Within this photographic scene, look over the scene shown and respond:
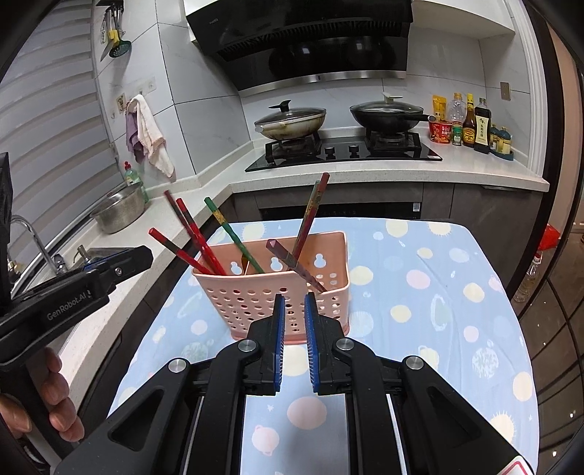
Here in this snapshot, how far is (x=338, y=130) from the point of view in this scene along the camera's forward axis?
1.09 m

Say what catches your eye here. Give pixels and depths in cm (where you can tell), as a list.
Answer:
- blue dotted tablecloth (419, 285): 34.8 cm
- pink perforated utensil basket (270, 292)

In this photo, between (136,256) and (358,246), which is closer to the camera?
(136,256)

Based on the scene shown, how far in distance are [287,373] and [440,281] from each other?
301mm

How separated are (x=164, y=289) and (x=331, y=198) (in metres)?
0.58

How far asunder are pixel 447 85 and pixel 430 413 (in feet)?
4.60

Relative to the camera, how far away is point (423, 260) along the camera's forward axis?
39.0 cm

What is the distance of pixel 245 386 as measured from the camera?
0.213 ft

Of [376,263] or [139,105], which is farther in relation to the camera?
[139,105]

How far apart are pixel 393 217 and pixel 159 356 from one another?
0.79 metres

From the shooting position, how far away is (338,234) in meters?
0.27

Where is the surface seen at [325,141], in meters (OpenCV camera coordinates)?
(0.155, -0.512, 1.030)

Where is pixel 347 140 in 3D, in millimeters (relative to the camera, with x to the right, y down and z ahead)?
(261, -507, 992)

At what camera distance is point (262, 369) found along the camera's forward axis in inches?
2.75

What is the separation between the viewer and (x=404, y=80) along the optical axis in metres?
0.84

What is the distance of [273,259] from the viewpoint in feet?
0.99

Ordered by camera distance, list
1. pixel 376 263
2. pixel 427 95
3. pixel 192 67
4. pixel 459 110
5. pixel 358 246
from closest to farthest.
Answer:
pixel 376 263, pixel 358 246, pixel 192 67, pixel 459 110, pixel 427 95

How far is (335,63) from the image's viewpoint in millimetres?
803
